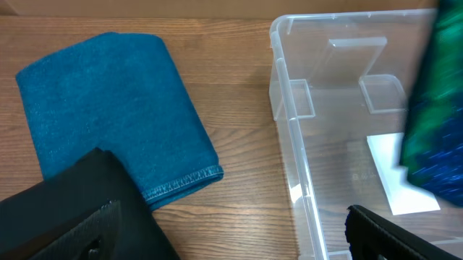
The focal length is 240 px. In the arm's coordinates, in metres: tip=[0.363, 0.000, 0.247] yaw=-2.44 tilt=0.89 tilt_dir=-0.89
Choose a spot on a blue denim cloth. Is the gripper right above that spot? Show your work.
Blue denim cloth: at (106, 101)
Spot straight below the gripper: (226, 231)
Gap right in the picture ≈ -0.181 m
Gap up in the picture ≈ 0.173 m
Picture right, in the arm's axes = (cos(yaw), sin(yaw)) = (cos(-2.44), sin(-2.44)) = (-0.764, -0.645)
Picture up, in the arm's axes = (-sin(yaw), cos(yaw)) = (0.645, -0.764)
Move = gap right × picture right + gap up × picture up = -0.181 × (-0.764, -0.645) + 0.173 × (0.645, -0.764) = (0.250, -0.015) m
New position = tip + move = (0.363, 0.000) + (0.250, -0.015) = (0.613, -0.015) m
Length of the move = √(0.250² + (-0.015)²) = 0.250 m
Lined up (within 0.02 m)? 0.250 ≥ 0.02, so no
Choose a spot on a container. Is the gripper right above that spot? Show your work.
Container: at (346, 54)
Spot straight below the gripper: (226, 231)
Gap right in the picture ≈ 0.178 m
Gap up in the picture ≈ 0.250 m
Picture right, in the arm's axes = (cos(yaw), sin(yaw)) = (cos(-2.44), sin(-2.44)) = (-0.764, -0.645)
Picture up, in the arm's axes = (-sin(yaw), cos(yaw)) = (0.645, -0.764)
Move = gap right × picture right + gap up × picture up = 0.178 × (-0.764, -0.645) + 0.250 × (0.645, -0.764) = (0.025, -0.306) m
New position = tip + move = (0.363, 0.000) + (0.025, -0.306) = (0.388, -0.306) m
Length of the move = √(0.025² + (-0.306)²) = 0.307 m
Lined up (within 0.02 m)? 0.307 ≥ 0.02, so no
